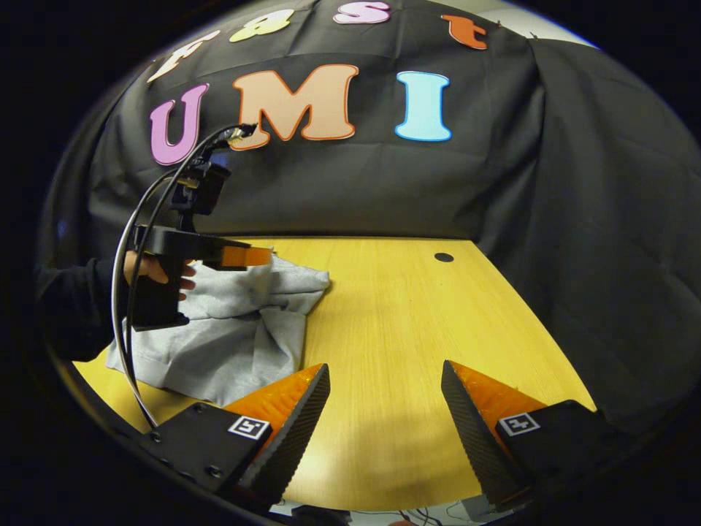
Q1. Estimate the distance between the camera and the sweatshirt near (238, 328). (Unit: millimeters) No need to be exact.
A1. 357 millimeters

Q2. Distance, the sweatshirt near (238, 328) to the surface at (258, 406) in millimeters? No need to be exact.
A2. 313 millimeters

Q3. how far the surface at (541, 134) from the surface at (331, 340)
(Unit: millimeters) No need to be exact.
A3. 990 millimeters

